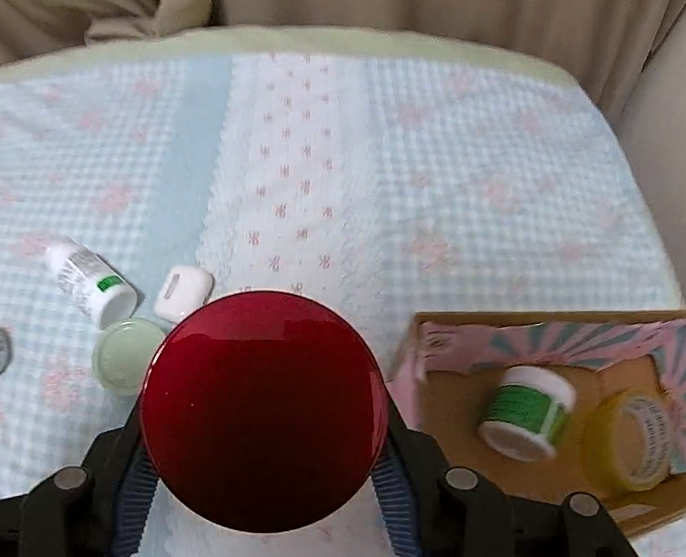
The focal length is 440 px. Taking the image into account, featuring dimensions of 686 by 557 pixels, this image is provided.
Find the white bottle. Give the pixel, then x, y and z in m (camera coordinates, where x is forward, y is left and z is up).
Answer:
[92, 282], at (0.325, 0.210, -0.003)

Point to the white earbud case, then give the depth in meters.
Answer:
(183, 291), 0.359 meters

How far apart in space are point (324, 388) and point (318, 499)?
0.075 feet

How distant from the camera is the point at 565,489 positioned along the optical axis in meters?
0.30

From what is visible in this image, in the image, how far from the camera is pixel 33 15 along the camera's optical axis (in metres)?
0.55

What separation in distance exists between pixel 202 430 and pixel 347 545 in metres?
0.26

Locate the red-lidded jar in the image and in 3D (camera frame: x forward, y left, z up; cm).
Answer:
[263, 408], at (8.1, 1.5, -2.5)

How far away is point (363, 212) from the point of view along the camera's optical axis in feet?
1.38

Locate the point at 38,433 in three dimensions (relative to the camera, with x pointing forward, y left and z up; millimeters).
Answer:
(287, 253, -134)

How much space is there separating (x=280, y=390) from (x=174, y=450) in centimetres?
2.4

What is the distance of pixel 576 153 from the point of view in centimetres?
49.0

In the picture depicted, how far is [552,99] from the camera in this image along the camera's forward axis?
1.772 ft

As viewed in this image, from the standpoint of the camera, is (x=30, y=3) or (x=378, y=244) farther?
(x=30, y=3)

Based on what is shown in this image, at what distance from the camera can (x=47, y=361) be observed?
0.32 meters

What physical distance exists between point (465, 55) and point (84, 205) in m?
0.56

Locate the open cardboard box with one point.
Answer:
(684,497)

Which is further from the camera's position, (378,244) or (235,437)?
(378,244)

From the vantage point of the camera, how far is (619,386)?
0.34 meters

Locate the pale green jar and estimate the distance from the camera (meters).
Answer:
(124, 357), 0.304 meters

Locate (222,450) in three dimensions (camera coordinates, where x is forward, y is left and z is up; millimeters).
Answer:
(78, 22, -33)

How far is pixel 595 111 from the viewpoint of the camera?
54.2cm

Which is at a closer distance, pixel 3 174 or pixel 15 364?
pixel 15 364

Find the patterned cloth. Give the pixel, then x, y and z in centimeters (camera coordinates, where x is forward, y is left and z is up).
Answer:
[440,195], at (43.6, -10.1, 8.4)
